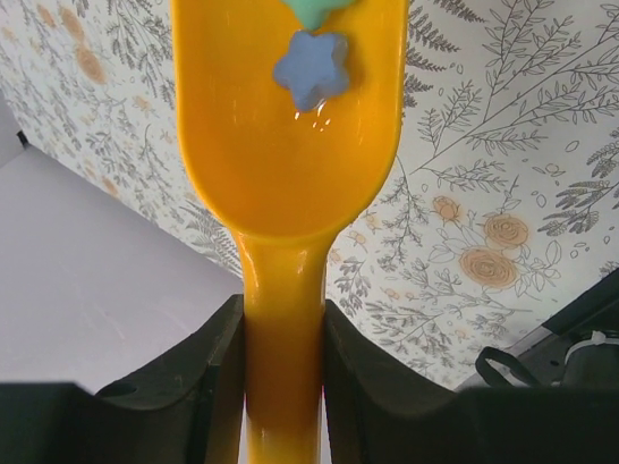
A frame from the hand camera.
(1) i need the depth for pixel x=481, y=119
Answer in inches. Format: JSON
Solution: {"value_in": 9.8}
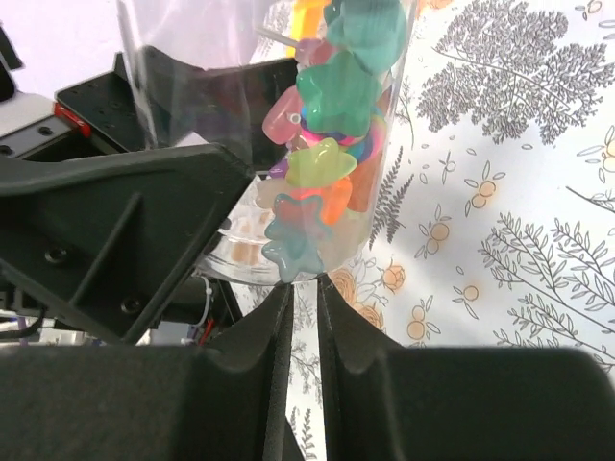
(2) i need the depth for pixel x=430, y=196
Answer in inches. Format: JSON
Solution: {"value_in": 9.5}
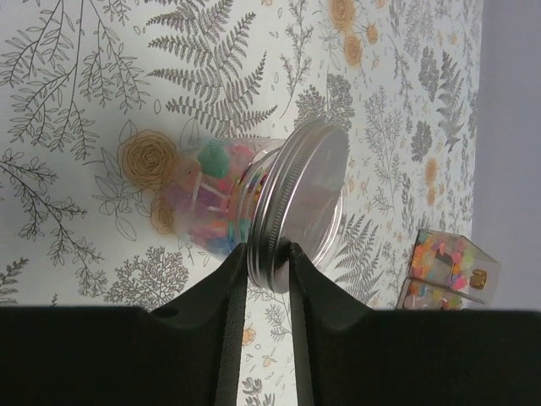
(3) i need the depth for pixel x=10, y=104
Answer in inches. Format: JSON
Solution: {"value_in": 6.7}
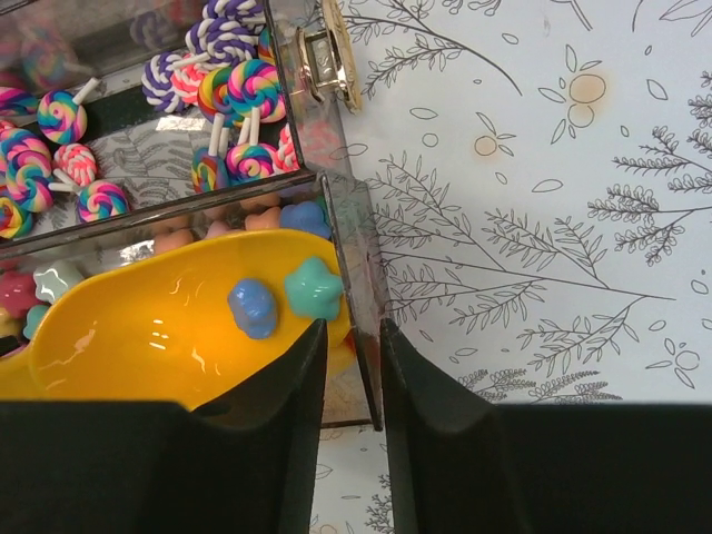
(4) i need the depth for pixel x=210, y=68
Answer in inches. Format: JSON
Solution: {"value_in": 7.1}
